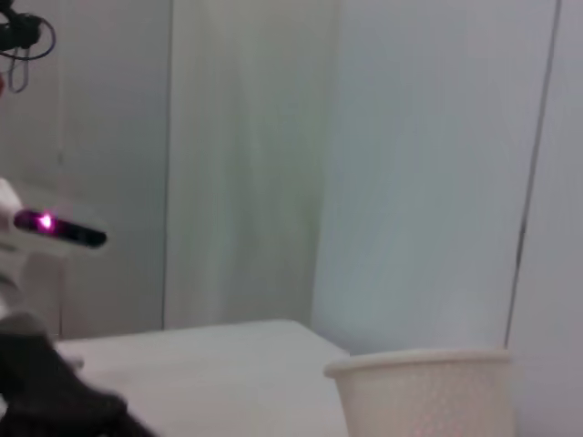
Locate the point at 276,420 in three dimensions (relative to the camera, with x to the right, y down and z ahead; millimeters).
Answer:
(-22, 209, 579)

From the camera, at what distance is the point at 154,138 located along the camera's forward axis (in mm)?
1774

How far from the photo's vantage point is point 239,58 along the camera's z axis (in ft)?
4.610

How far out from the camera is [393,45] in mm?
751

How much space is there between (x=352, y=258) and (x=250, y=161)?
601mm

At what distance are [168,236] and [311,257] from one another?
869 millimetres

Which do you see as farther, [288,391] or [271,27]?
[271,27]

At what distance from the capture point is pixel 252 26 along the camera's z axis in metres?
1.343

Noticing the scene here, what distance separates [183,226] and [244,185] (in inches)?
17.24

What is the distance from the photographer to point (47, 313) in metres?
1.701

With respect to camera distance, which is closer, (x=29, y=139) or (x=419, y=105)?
(x=419, y=105)

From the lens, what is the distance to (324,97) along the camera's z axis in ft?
3.564

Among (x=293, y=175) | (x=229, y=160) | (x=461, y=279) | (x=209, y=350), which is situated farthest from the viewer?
(x=229, y=160)

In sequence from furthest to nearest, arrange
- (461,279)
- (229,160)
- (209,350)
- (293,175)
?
1. (229,160)
2. (293,175)
3. (209,350)
4. (461,279)

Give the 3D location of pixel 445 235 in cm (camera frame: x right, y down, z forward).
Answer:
(17.7, 1.8, 65.9)

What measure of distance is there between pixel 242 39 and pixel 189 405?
102.7 centimetres

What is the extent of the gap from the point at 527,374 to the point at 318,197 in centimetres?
60.4

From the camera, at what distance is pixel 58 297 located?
1708 mm

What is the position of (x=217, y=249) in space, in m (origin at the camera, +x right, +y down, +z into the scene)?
(-0.221, 0.081, 1.514)

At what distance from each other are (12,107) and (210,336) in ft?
3.896

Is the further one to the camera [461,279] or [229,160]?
[229,160]

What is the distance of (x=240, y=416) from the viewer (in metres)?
0.583

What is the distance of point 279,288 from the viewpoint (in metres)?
1.227
